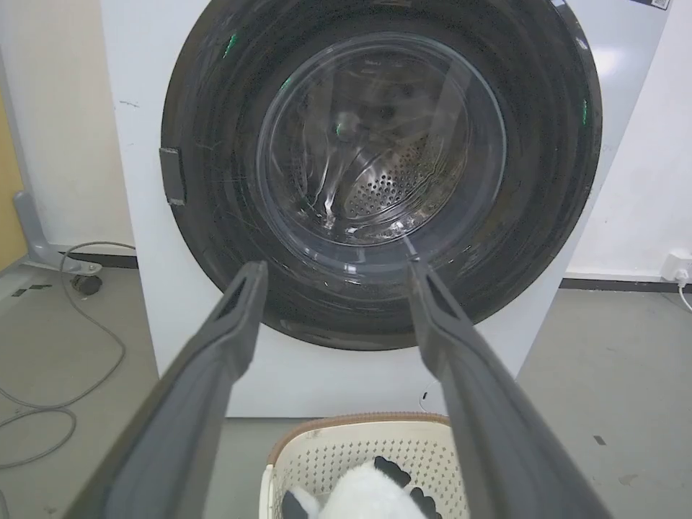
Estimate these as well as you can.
Question: point 302,300 or the door at 535,144 nearer to camera
Answer: the door at 535,144

Question: Point 411,424 is less than 200 millimetres from camera, true? Yes or no?
Answer: no

Question: Is it the case that point 481,54 is closer to the camera than point 347,474? Yes or no?
Answer: yes

Question: Next: point 233,138 or point 411,371, which is closer to the camera?
Answer: point 233,138

Question: 800 millimetres: is point 502,125 farther than that from the camera? Yes or no?
Answer: no

